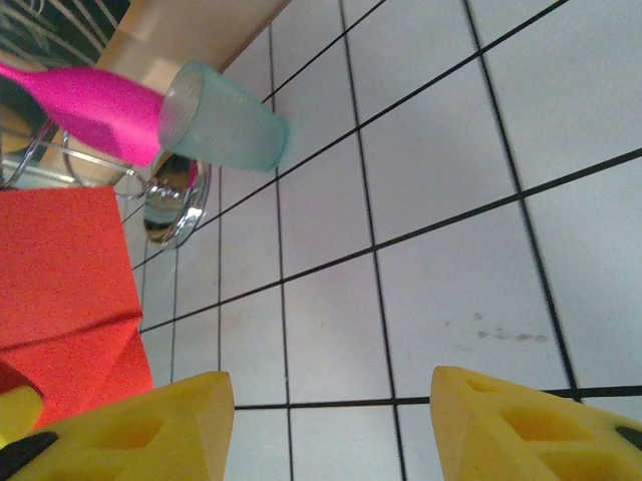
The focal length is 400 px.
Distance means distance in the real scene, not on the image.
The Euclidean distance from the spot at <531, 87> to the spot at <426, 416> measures 8 in.
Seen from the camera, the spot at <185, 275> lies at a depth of 19 in.
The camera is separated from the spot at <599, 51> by 8 in.
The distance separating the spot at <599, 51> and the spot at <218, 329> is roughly 14 in.
